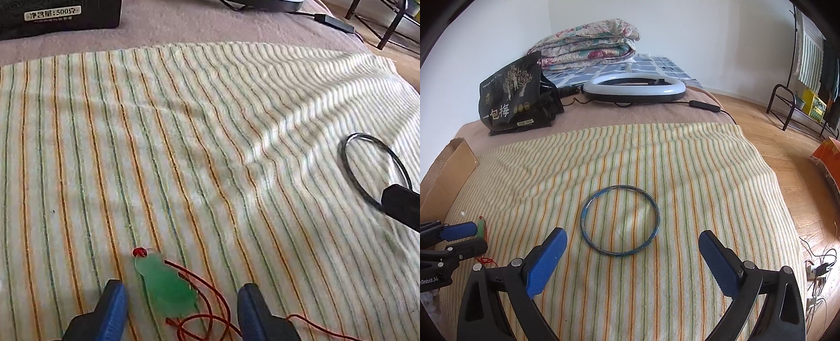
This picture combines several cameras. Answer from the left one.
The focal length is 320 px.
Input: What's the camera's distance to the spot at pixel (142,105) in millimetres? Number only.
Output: 182
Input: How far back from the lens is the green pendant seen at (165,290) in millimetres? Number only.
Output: 121
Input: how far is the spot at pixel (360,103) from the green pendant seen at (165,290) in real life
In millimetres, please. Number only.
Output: 235
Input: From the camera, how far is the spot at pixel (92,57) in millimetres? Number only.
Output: 198
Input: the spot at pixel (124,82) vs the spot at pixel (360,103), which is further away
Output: spot at pixel (360,103)
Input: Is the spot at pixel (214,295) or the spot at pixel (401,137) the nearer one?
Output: spot at pixel (214,295)
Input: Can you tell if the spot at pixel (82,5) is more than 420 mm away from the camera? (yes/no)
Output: No.
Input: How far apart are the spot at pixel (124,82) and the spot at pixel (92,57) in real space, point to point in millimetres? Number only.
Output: 35
